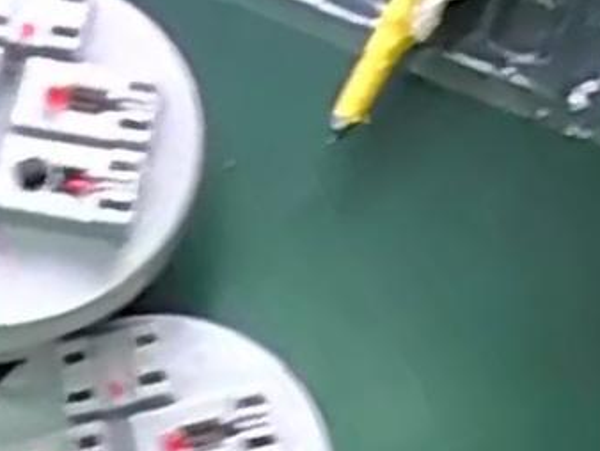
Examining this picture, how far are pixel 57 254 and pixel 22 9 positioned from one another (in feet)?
0.230

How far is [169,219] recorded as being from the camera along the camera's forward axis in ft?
1.160

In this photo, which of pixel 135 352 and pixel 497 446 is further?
pixel 497 446

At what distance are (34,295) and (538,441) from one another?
0.658ft

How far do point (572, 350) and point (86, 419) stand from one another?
0.188m

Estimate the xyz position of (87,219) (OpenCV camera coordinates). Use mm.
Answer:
(-55, -2, 345)

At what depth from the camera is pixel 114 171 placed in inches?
13.70

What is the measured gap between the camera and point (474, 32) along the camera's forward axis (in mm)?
413

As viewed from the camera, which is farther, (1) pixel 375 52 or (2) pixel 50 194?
(1) pixel 375 52

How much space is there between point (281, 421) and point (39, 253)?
0.258ft

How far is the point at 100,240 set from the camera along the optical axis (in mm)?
350

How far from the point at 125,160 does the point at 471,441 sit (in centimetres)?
18.1

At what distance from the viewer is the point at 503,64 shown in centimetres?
41.0

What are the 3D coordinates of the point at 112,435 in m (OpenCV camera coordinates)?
(-0.050, 0.056, 0.357)

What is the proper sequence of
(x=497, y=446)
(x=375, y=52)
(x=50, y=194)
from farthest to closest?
(x=497, y=446), (x=375, y=52), (x=50, y=194)

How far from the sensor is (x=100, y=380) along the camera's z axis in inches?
14.25

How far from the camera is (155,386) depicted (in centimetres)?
36.1

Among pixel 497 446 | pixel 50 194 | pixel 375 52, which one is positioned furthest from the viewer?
pixel 497 446

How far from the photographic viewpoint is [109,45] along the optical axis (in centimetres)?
36.1

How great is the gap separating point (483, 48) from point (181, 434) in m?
0.153

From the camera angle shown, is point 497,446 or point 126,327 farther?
point 497,446

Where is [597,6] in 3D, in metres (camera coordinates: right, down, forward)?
(0.096, -0.071, 0.416)

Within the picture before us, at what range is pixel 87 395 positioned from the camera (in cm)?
36.1
